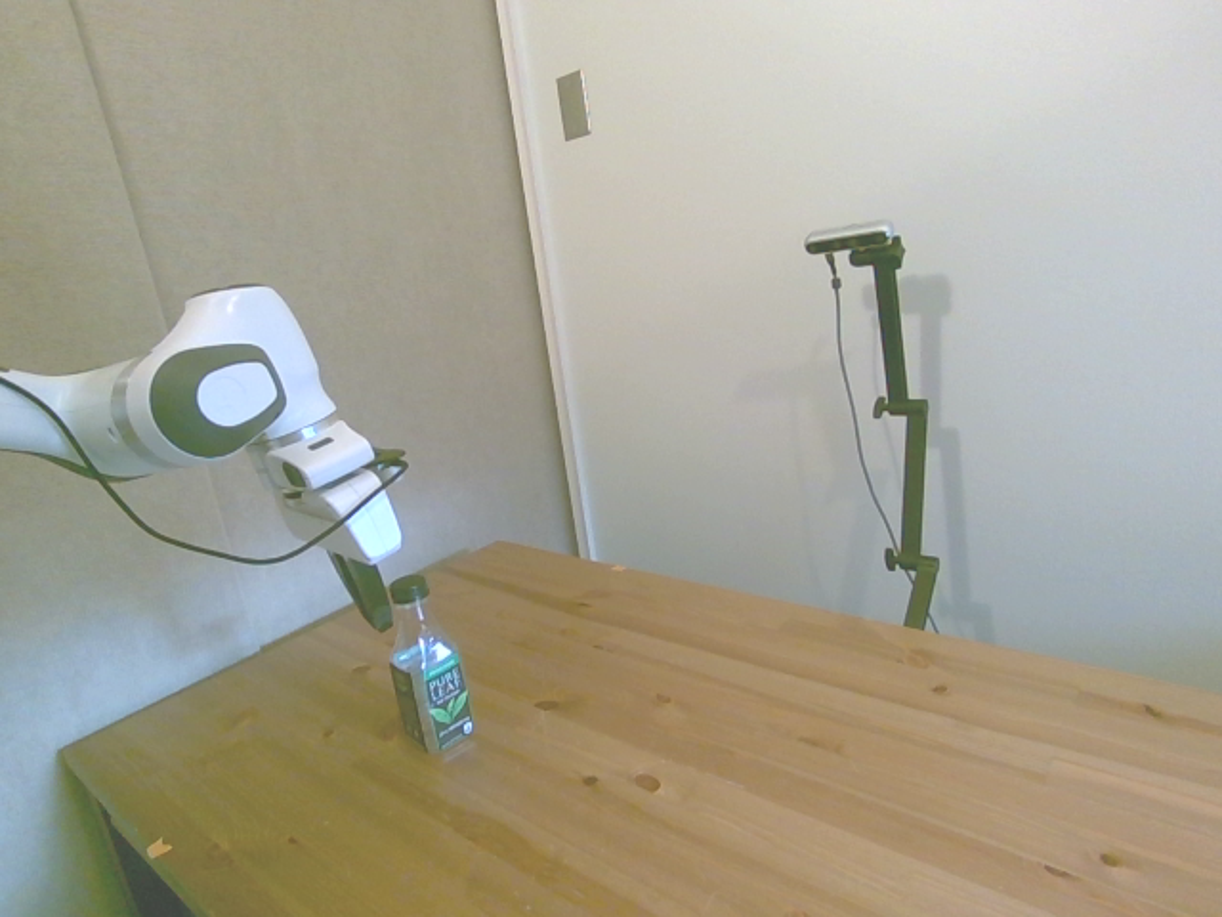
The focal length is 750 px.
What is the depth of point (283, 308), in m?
0.658
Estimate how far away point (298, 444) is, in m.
0.658
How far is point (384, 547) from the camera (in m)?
0.655
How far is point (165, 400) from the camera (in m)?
0.550
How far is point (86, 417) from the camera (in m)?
0.584
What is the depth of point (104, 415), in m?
0.575
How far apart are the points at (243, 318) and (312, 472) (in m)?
0.140
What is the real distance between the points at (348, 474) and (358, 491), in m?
0.021
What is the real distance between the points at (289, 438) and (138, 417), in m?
0.121
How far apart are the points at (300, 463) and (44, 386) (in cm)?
19.4
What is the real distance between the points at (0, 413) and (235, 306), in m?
0.179
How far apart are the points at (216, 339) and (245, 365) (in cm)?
3.3
